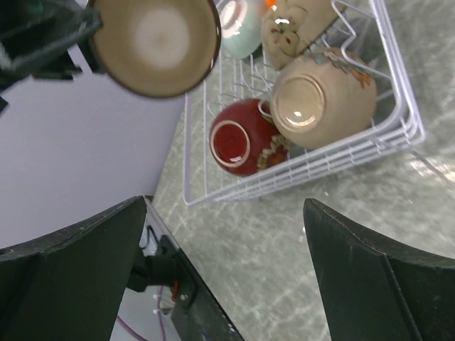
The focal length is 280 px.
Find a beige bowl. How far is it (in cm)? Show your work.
Pixel: (323, 99)
Endpoints: (272, 116), (371, 78)
Size in the image = √((371 - 272)² + (116 - 78)²) = 106 px
True size ≈ 10.3 cm
Depth = focal length × true size / size in the image = 280 × 10.3 / 106 = 27.2 cm
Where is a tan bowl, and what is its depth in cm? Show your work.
Pixel: (157, 46)
Endpoints: (94, 49), (219, 49)
Size in the image = 219 - 94 = 125 px
True size ≈ 11.1 cm
Depth = focal length × true size / size in the image = 280 × 11.1 / 125 = 24.9 cm
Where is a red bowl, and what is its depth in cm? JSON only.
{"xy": [247, 145], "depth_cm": 34.5}
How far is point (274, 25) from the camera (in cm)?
32.0
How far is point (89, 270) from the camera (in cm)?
9.4
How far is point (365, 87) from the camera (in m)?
0.268
